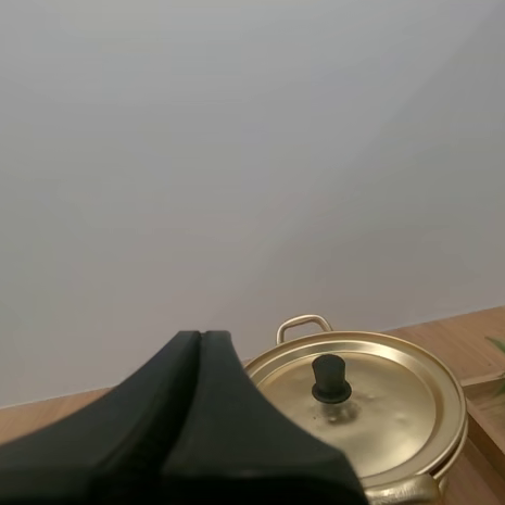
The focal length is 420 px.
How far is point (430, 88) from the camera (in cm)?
45.1
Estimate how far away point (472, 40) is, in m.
0.441
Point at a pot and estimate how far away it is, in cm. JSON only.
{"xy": [369, 393], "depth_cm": 29.8}
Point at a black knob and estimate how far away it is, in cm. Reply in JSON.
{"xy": [331, 388], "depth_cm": 29.3}
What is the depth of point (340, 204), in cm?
47.7
